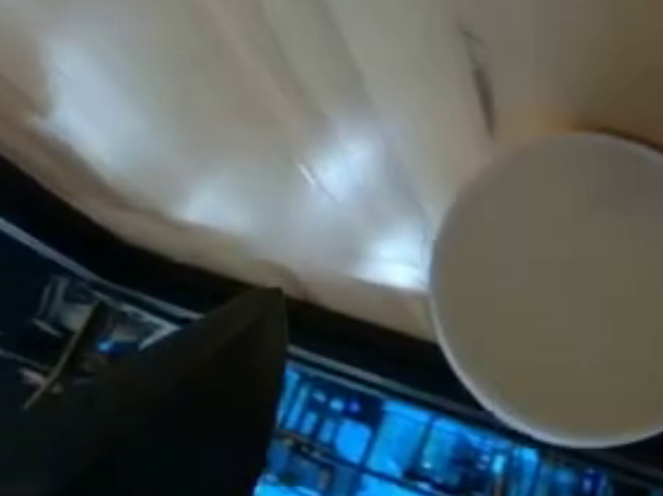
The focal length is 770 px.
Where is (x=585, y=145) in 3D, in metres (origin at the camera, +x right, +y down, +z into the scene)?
(0.037, -0.015, 0.106)

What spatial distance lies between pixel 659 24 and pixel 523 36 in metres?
0.02

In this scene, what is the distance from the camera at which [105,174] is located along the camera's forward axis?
0.26 meters

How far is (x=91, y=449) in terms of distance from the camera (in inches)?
2.64

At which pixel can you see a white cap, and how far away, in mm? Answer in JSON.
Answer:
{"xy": [588, 288], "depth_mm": 107}

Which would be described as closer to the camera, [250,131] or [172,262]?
[250,131]

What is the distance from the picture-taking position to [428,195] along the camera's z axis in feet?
0.53

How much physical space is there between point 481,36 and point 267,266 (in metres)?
0.21

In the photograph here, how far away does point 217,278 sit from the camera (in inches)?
14.17

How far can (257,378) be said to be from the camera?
0.10 m

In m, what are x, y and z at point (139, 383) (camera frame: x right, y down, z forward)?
(-0.018, 0.013, 0.079)

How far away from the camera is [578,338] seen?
0.355 feet

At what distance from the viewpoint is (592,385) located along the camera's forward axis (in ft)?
0.35

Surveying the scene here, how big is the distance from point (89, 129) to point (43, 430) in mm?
159

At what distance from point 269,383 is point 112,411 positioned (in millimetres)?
30

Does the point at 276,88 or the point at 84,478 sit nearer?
the point at 84,478

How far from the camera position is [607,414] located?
0.11 metres

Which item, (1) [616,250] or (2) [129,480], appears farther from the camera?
(1) [616,250]
